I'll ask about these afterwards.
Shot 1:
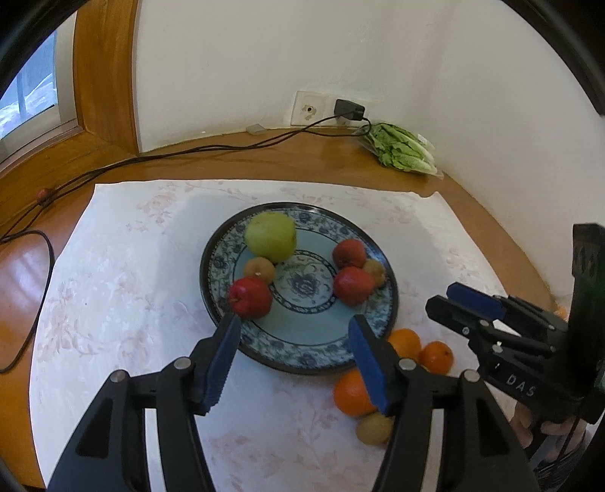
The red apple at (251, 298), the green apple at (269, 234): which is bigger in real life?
The green apple.
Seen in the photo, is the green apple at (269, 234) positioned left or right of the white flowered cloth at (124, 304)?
Right.
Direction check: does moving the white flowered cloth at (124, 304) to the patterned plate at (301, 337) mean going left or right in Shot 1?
Right.
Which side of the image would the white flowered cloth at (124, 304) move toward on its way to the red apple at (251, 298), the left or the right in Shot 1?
Right.
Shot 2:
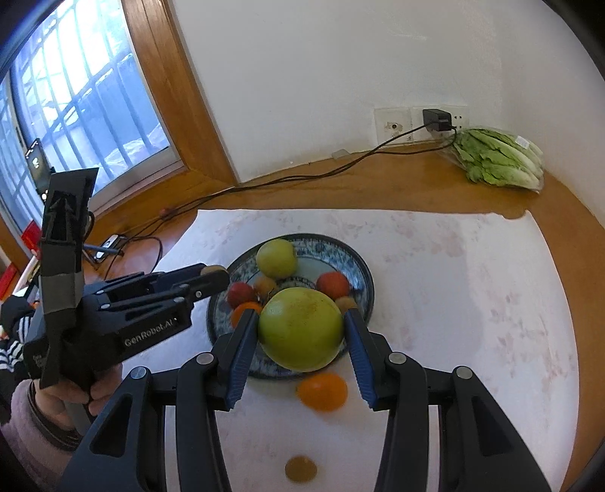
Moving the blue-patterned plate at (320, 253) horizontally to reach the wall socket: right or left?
Right.
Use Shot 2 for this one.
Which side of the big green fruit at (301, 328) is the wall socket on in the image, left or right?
Right.
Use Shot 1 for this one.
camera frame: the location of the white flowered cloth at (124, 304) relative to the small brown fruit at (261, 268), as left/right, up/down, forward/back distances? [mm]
116 millimetres left, then 30 millimetres down, then 23 millimetres back.
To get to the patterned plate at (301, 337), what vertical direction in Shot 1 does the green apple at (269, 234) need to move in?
Down.
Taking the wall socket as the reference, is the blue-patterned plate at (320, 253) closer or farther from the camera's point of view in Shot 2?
Closer.
